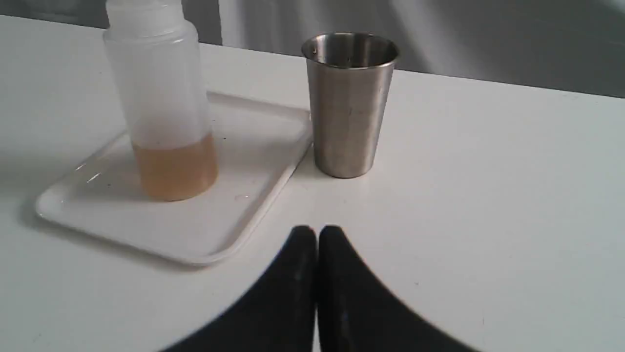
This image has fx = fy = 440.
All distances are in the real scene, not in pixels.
[request] Could you work out the distance between point column 359, row 91 and point column 52, row 163?
[reply] Roughly 12.5 in
[request] Which is the more distant of point column 346, row 232 and point column 435, row 132?
[reply] Point column 435, row 132
[request] Compute the norm of the vector from point column 332, row 81 to point column 346, row 232.
[reply] Roughly 5.0 in
[request] Kindly provide the distance between point column 506, row 13 and point column 435, row 132.
[reply] Roughly 29.3 in
[request] How far does point column 506, row 13 lie from the point of view of this shot?
[reply] Roughly 43.4 in
[request] Please identify which of point column 52, row 163 and point column 539, row 93 is nearest the camera.
[reply] Point column 52, row 163
[request] how far away is point column 359, row 91 from the camera in this shot
[reply] Roughly 14.7 in
